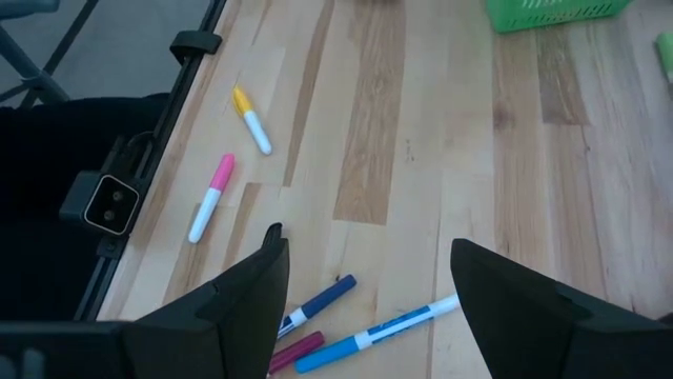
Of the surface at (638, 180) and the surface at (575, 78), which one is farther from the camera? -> the surface at (575, 78)
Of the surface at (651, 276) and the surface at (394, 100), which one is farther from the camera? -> the surface at (394, 100)
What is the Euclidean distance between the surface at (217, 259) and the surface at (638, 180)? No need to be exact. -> 358 mm
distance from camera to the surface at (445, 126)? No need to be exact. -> 318 mm
